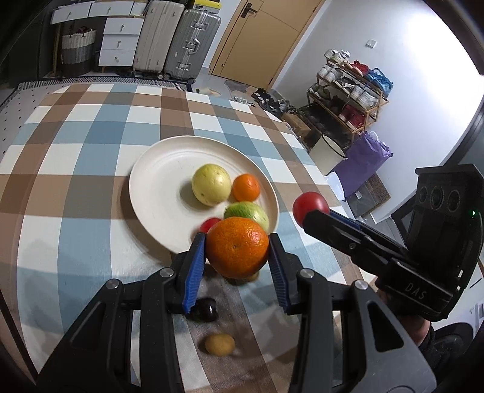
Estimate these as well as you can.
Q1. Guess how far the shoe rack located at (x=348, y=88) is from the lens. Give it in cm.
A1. about 114.5 cm

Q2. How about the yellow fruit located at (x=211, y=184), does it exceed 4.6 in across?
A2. no

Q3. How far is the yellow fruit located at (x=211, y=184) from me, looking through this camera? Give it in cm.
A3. about 20.7 cm

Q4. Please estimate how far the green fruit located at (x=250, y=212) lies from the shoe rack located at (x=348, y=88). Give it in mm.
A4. about 1552 mm

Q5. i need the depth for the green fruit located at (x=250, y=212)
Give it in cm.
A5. about 19.7 cm

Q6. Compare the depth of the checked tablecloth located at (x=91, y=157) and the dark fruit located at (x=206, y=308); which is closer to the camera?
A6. the dark fruit

